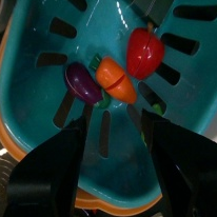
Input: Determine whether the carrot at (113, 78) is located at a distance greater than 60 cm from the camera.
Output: No
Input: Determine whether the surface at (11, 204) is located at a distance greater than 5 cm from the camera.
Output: Yes
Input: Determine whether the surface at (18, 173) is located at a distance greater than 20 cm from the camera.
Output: No
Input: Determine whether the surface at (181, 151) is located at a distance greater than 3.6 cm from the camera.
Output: Yes
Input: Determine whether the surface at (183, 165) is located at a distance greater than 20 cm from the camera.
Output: No
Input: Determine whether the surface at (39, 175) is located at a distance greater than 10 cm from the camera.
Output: No
